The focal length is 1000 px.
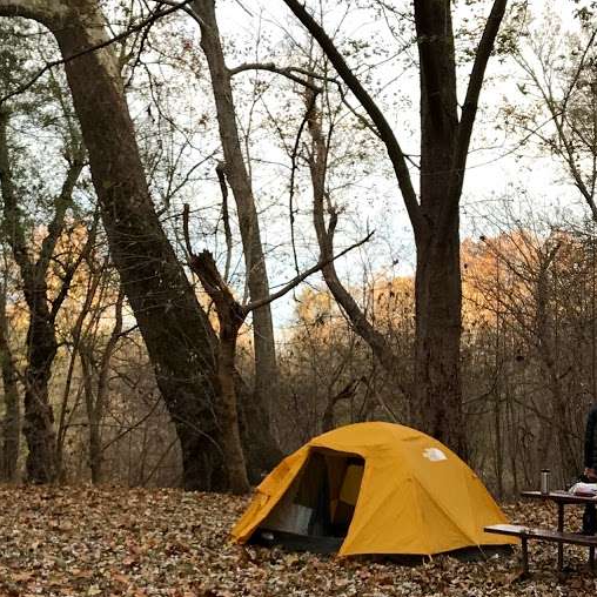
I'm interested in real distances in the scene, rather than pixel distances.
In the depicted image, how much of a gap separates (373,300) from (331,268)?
830 cm

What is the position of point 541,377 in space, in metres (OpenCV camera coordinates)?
(5.89, 1.97, 25.04)

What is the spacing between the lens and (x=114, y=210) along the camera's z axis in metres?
18.0

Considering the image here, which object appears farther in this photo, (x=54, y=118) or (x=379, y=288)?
(x=379, y=288)

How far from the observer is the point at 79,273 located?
61.3 feet

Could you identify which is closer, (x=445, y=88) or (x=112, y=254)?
(x=445, y=88)

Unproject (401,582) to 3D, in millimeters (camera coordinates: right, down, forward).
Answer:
(1029, 2849, 10000)

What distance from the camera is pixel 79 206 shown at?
60.4 feet

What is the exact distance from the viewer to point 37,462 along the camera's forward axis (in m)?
18.6

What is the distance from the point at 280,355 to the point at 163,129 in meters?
10.5

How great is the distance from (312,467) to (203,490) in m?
6.50

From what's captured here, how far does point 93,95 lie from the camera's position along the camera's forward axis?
59.7 feet

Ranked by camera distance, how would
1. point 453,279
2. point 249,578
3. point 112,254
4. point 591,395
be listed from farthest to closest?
point 591,395 → point 112,254 → point 453,279 → point 249,578

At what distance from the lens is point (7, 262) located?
18.9 m

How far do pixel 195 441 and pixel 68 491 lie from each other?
114 inches

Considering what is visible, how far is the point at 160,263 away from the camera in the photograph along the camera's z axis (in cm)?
1785

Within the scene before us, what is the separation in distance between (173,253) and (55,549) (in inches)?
316

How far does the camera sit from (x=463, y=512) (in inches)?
453

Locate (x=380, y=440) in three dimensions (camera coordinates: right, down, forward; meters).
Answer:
(0.93, 1.63, 11.51)

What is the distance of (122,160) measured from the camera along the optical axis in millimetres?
18102

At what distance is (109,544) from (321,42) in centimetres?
680

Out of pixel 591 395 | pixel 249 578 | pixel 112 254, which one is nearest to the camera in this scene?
pixel 249 578

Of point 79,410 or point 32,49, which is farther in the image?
point 79,410
